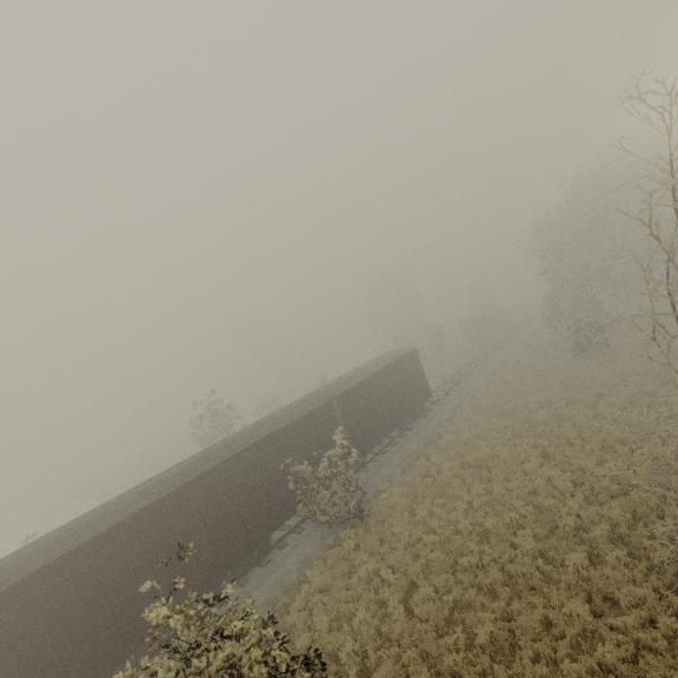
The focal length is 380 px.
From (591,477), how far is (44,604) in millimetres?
17561

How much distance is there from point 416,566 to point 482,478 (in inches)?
228

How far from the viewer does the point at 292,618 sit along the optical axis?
12.7 m

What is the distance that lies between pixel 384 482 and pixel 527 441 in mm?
7411

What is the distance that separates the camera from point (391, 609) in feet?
37.3

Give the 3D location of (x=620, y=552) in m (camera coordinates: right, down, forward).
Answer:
(7.73, 5.87, 10.18)

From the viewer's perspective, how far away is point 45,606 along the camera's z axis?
34.0 ft

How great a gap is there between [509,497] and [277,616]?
31.3ft

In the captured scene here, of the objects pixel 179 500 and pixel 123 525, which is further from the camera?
pixel 179 500

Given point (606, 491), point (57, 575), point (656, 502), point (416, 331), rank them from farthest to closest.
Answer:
point (416, 331)
point (606, 491)
point (656, 502)
point (57, 575)

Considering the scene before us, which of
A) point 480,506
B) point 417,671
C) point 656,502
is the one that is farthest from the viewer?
point 480,506

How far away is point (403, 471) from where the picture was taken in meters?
20.2

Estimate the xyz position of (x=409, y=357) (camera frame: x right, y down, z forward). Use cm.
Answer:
(477, 127, 2538)

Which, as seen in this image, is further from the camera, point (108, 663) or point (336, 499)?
point (336, 499)

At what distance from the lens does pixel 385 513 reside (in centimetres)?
1675

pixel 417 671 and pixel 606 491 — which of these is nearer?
pixel 417 671

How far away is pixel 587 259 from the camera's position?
31.8 m

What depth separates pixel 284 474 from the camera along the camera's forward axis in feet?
54.0

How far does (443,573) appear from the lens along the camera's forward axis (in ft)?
40.3

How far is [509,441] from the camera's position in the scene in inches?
758
